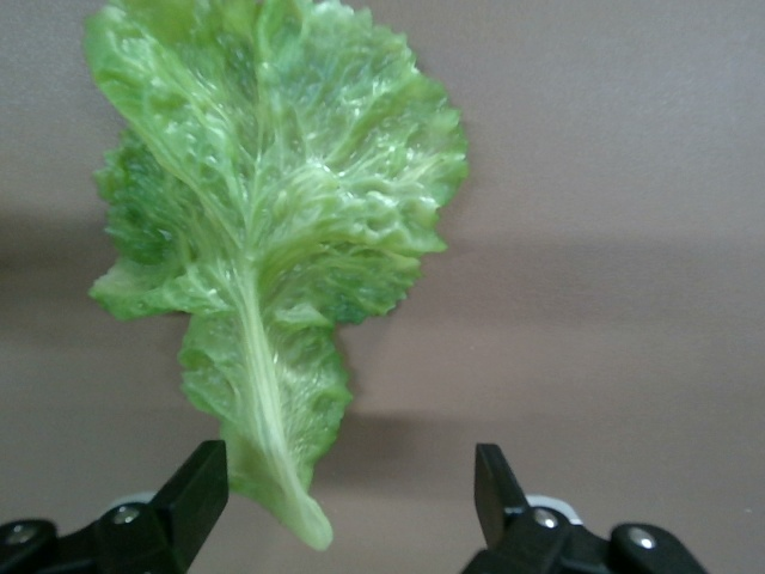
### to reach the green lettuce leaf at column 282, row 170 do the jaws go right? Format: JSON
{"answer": false}

